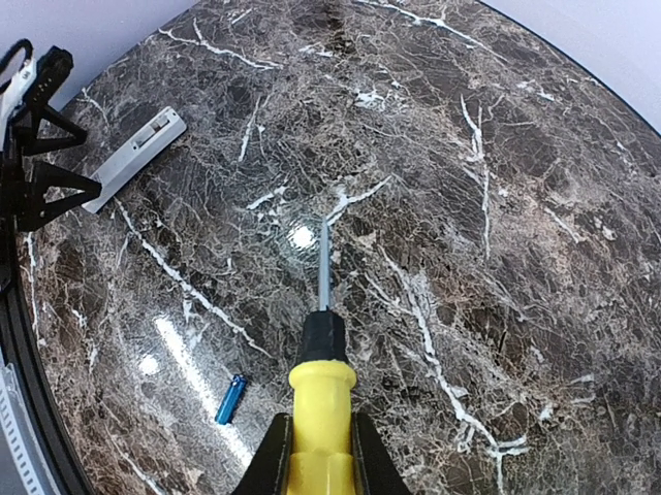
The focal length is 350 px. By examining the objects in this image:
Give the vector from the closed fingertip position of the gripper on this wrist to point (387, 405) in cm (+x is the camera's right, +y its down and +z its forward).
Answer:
(4.8, 6.2, 14.3)

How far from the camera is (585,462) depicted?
187mm

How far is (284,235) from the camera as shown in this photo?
0.30 metres

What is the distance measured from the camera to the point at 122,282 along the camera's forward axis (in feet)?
1.02

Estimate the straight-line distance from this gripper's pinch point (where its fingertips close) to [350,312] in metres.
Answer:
0.17

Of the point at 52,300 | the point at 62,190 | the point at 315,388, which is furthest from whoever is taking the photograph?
the point at 62,190

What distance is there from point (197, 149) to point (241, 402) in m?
0.25

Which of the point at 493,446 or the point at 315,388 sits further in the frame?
the point at 493,446

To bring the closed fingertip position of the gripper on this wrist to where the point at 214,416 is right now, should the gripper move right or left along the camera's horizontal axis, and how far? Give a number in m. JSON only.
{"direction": "left", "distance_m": 0.086}

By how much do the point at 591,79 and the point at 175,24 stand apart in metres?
0.60

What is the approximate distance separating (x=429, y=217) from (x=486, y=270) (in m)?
0.06

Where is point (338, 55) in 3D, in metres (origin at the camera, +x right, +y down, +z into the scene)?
(0.020, -0.219, 0.361)

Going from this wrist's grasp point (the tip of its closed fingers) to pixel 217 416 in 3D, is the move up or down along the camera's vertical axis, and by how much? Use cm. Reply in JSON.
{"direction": "down", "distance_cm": 7.8}

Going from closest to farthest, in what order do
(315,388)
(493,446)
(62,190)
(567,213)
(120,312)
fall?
(315,388) < (493,446) < (567,213) < (120,312) < (62,190)

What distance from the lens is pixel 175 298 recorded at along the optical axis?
29.5 cm

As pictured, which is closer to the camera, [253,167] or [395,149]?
[395,149]

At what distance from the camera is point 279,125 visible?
1.110 ft

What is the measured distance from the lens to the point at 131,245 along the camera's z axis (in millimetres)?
323

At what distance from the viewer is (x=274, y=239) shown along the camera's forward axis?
0.30 m

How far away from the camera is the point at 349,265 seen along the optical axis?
0.909ft

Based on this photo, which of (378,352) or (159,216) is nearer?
(378,352)

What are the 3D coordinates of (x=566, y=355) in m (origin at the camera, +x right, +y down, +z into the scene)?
(0.191, 0.083, 0.221)

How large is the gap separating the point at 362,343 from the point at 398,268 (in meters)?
0.06

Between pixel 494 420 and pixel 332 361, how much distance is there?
202 millimetres

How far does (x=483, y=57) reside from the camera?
328 mm

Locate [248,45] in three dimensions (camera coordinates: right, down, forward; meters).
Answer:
(-0.093, -0.260, 0.397)

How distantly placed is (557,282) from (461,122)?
0.17 metres
